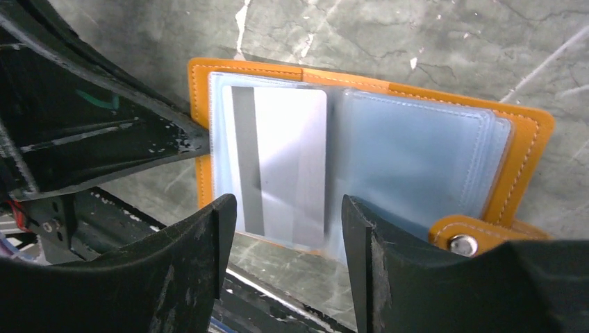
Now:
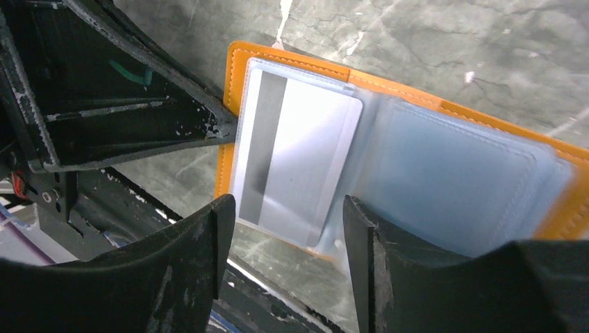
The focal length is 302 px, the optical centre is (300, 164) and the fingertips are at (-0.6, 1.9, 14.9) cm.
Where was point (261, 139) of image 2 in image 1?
[244, 146]
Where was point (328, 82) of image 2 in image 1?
[286, 85]
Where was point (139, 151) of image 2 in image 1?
[115, 171]
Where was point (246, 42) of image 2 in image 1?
[203, 58]
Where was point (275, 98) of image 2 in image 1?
[241, 106]
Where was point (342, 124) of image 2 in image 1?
[315, 121]
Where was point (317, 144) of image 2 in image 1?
[296, 142]
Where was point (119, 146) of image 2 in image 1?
[96, 169]
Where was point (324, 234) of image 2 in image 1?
[312, 227]
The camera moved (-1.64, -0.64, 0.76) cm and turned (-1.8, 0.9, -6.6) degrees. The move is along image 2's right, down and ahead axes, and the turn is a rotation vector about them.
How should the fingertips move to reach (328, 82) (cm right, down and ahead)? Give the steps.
Match in image 1: (286, 85)
Lens distortion: small
With the camera's turn undone = (286, 85) rotated by (1.8, -0.9, 6.6) degrees = (291, 73)
Disparity in x = 291 - 328 = -37 px
Pixels from centre = 291 - 300 = -9 px
Depth = (focal length * move right - pixels from centre * move ahead) / disparity = (302 * (-1.64) - (-9) * 0.76) / (-37) = (-495.28 - (-6.84)) / (-37) = -488.44 / (-37) = 13.2 cm
Right of the camera = (x - centre x) * depth / focal length = (328 - 300) * 13.2 / 302 = 1.2 cm
Down from the camera = (y - centre y) * depth / focal length = (82 - 164) * 13.2 / 302 = -3.6 cm
From the fingertips = (right, down, depth) - fingertips = (1.2, -3.6, 13.2) - (-0.6, 1.9, 14.9) = (1.8, -5.5, -1.7) cm
Between the fingers? no
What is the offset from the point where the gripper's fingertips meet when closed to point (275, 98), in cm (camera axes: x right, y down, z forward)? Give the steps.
Match in image 1: (241, 106)
Lens distortion: small
With the camera's turn undone = (241, 106) rotated by (1.8, -0.9, 6.6) degrees = (243, 89)
Disparity in x = 243 - 275 = -32 px
Pixels from centre = 243 - 300 = -57 px
Depth = (focal length * move right - pixels from centre * move ahead) / disparity = (302 * (-1.64) - (-57) * 0.76) / (-32) = (-495.28 - (-43.32)) / (-32) = -451.96 / (-32) = 14.1 cm
Right of the camera = (x - centre x) * depth / focal length = (275 - 300) * 14.1 / 302 = -1.2 cm
Down from the camera = (y - centre y) * depth / focal length = (98 - 164) * 14.1 / 302 = -3.1 cm
From the fingertips = (right, down, depth) - fingertips = (-1.2, -3.1, 14.1) - (-0.6, 1.9, 14.9) = (-0.6, -5.0, -0.8) cm
Between the fingers? no
